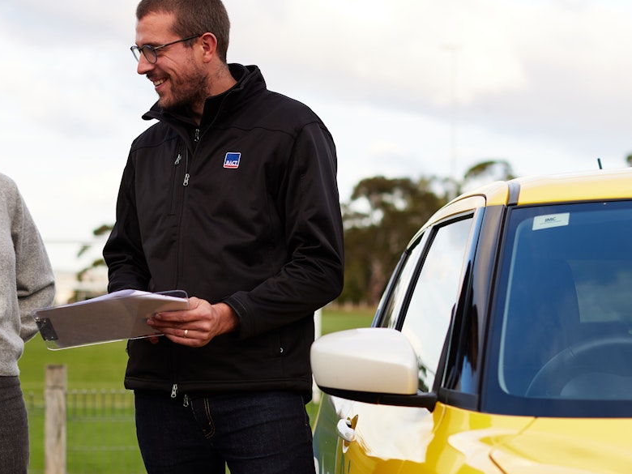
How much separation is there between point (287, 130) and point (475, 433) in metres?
1.28

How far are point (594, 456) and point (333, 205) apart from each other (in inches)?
52.8

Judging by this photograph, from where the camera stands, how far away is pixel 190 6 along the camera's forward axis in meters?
3.45

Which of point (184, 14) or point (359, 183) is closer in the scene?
point (184, 14)

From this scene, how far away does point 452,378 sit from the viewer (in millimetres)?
2609

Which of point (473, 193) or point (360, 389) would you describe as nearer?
point (360, 389)

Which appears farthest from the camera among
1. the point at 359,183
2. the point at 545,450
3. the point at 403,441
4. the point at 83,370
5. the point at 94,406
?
the point at 359,183

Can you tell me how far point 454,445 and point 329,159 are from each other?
124 centimetres

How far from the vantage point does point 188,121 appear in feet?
11.5

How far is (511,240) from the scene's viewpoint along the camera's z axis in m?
2.71

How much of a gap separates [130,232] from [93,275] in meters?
12.5

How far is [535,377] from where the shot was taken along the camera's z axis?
97.7 inches

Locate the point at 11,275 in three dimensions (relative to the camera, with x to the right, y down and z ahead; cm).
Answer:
(-90, 12, 335)

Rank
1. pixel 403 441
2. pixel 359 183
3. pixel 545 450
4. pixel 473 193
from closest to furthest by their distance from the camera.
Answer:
1. pixel 545 450
2. pixel 403 441
3. pixel 473 193
4. pixel 359 183

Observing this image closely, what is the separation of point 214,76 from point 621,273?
1433mm

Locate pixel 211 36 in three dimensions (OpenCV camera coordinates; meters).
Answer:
(-0.32, -0.61, 3.46)

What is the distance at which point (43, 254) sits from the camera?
3645mm

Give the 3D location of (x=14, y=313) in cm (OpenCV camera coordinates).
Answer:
(-90, 23, 339)

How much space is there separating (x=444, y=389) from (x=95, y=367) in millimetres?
26515

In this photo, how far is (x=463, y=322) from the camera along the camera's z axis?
2668mm

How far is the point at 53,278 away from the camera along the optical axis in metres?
3.72

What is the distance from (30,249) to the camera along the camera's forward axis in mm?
3577

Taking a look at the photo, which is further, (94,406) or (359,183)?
(359,183)
